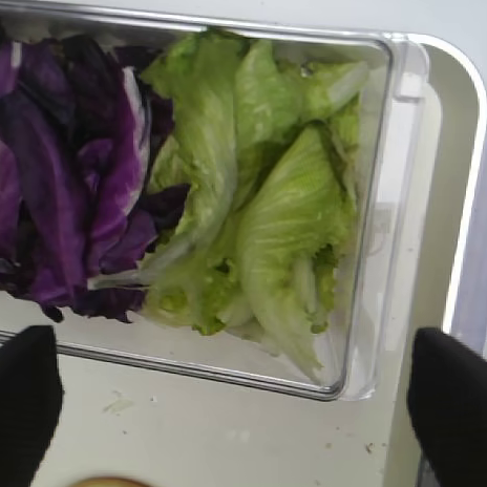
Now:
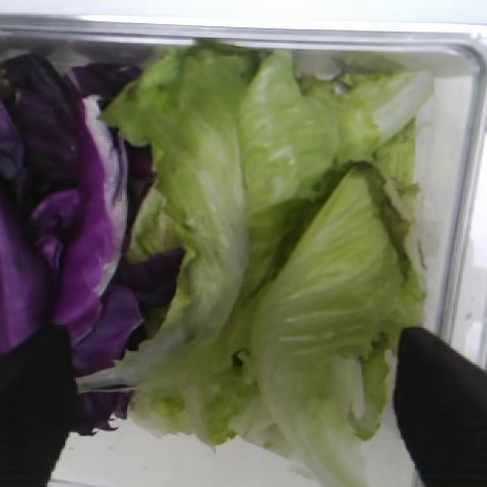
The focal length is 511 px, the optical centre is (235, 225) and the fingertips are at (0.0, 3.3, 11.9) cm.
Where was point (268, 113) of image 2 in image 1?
[254, 80]
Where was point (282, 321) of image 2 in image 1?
[257, 228]
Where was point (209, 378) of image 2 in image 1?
[204, 272]
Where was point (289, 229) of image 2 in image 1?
[265, 164]
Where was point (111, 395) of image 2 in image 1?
[130, 292]
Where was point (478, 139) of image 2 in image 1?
[387, 105]
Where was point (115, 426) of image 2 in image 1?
[132, 320]
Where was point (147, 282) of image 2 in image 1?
[161, 208]
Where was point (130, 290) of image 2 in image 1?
[148, 213]
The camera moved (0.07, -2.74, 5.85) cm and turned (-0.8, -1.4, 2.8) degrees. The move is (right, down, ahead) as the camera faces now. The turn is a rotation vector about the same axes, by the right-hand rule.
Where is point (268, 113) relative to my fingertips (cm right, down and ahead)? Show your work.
In image 1: (254, 80)
Lens distortion: small
With the camera's turn undone = (254, 80) rotated by (0.8, 1.4, -2.8) degrees = (259, 71)
Shift in y = 71 - 113 = -42 px
Pixels from centre = 71 - 225 = -154 px
Depth = (focal length · move down - pixels from centre · move ahead) / shift = (511 · (-2.74) - (-154) · 5.85) / (-42) = (-1400.14 - (-900.9)) / (-42) = -499.24 / (-42) = 11.9 cm
Right of the camera = (x - centre x) · depth / focal length = (268 - 235) · 11.9 / 511 = 0.8 cm
Down from the camera = (y - centre y) · depth / focal length = (113 - 225) · 11.9 / 511 = -2.6 cm
Offset = (right, down, depth) - fingertips = (0.8, -2.6, 11.9) - (0.0, 3.3, 11.9) = (0.8, -5.9, 0.0) cm
Would the fingertips close on that exact spot? no
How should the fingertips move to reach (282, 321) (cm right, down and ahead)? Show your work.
In image 1: (257, 228)
Lens distortion: small
With the camera's turn undone = (257, 228) rotated by (0.8, 1.4, -2.8) degrees = (269, 219)
Shift in y = 219 - 321 = -102 px
Pixels from centre = 219 - 225 = -6 px
Depth = (focal length · move down - pixels from centre · move ahead) / shift = (511 · (-2.74) - (-6) · 5.85) / (-102) = (-1400.14 - (-35.1)) / (-102) = -1365.04 / (-102) = 13.4 cm
Right of the camera = (x - centre x) · depth / focal length = (282 - 235) · 13.4 / 511 = 1.2 cm
Down from the camera = (y - centre y) · depth / focal length = (321 - 225) · 13.4 / 511 = 2.5 cm
Offset = (right, down, depth) - fingertips = (1.2, 2.5, 13.4) - (0.0, 3.3, 11.9) = (1.2, -0.8, 1.5) cm
Would the fingertips close on that exact spot? no
